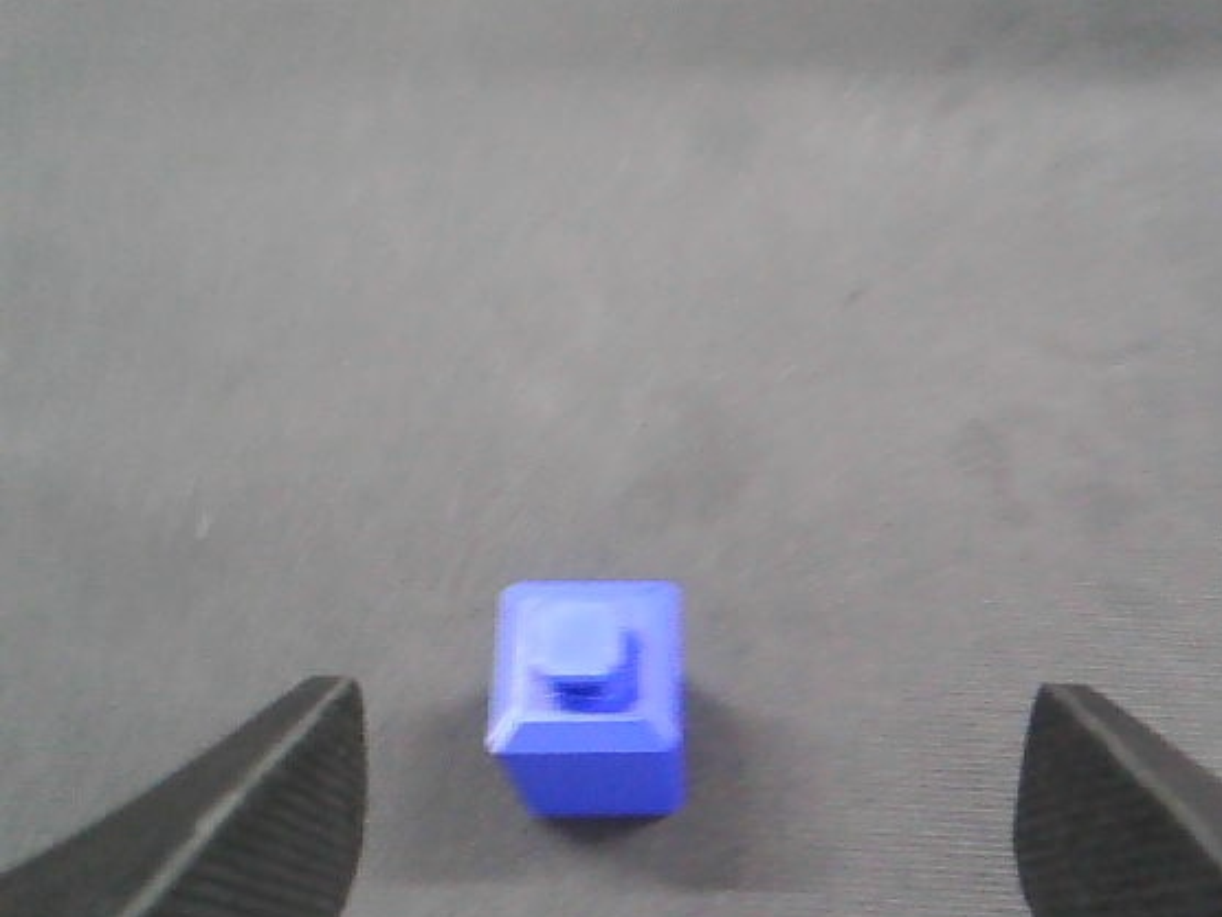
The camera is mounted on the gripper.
Compared to 3 cm, is the blue block located at x=587, y=654 wider? yes
